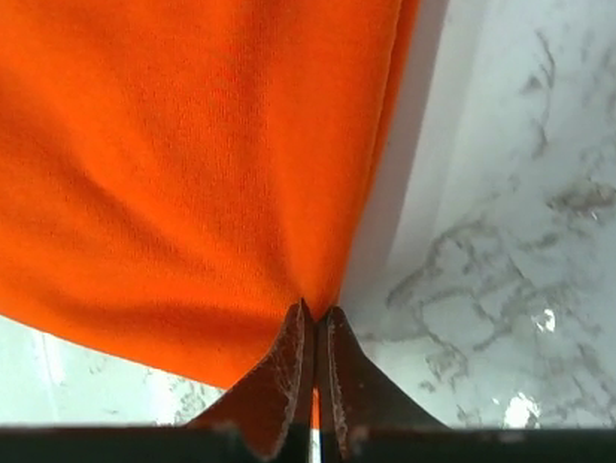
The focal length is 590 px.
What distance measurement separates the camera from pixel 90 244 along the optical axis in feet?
0.547

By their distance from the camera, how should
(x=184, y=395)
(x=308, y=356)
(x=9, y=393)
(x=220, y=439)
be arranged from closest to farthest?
(x=220, y=439)
(x=308, y=356)
(x=184, y=395)
(x=9, y=393)

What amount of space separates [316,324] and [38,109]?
0.094 meters

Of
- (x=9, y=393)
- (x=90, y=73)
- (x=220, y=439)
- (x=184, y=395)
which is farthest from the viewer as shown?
(x=9, y=393)

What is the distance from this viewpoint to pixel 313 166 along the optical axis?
0.130 m

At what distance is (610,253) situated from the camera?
0.118 meters

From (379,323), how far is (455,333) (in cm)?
1.9

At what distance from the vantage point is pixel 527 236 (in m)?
0.124

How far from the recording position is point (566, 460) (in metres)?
0.032

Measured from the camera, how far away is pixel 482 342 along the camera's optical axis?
14.0cm

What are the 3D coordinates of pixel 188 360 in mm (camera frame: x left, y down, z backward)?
(35, 38, -171)

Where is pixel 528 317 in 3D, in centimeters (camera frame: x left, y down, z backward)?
(-5.1, 2.0, -13.2)

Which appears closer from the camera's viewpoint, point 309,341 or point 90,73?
point 309,341

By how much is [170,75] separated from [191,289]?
5.7 cm

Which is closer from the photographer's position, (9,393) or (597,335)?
(597,335)

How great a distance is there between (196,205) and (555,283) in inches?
3.38

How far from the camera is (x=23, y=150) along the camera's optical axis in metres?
0.163

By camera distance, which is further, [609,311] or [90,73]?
[90,73]

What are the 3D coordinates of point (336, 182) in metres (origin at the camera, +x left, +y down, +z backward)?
(-0.006, -0.011, -0.129)

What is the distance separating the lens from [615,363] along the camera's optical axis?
128 millimetres

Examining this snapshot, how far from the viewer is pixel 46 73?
15.0cm

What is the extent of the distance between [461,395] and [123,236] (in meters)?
0.100

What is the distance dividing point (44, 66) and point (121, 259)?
0.054 m
